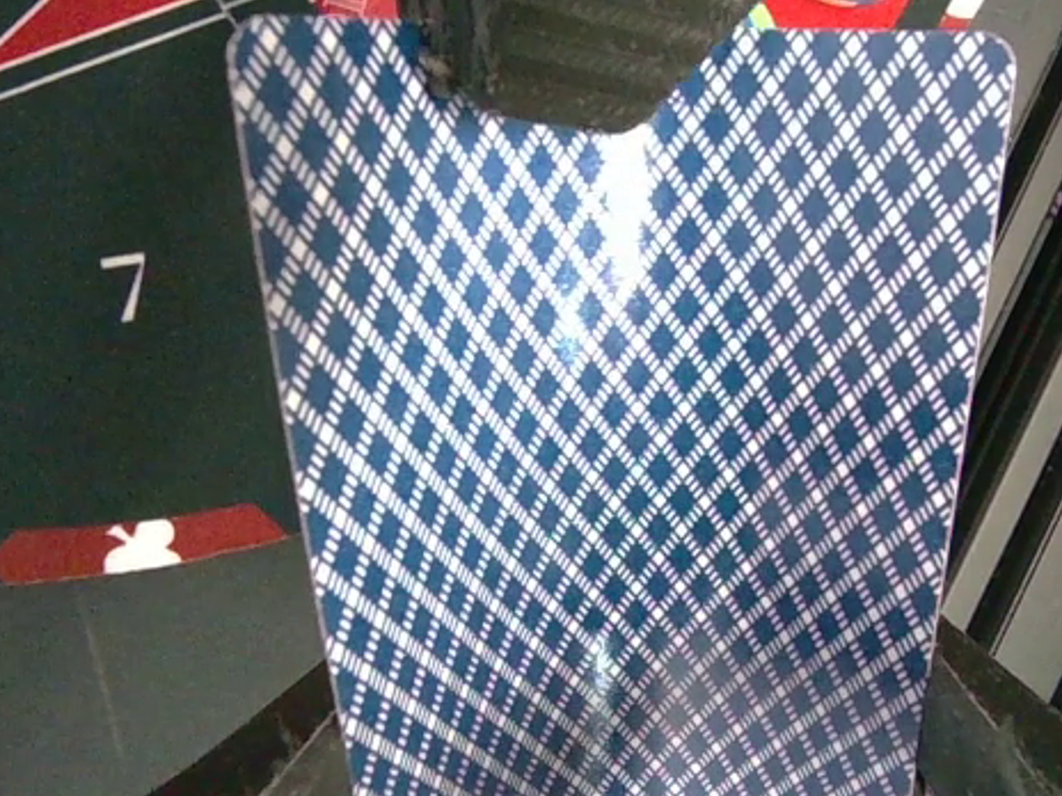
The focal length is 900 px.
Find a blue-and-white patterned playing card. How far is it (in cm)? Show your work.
Position in the image: (623, 394)
Opposite edges: (292, 450), (958, 465)
Apparent size = √((958 − 292)² + (465 − 450)²) = 666 px
True size ≈ 5.4 cm
Distance from the camera = focal length × true size / apparent size = 900 × 5.4 / 666 = 7.3 cm
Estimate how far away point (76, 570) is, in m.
0.180
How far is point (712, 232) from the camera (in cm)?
6.7
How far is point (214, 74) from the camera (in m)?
0.179
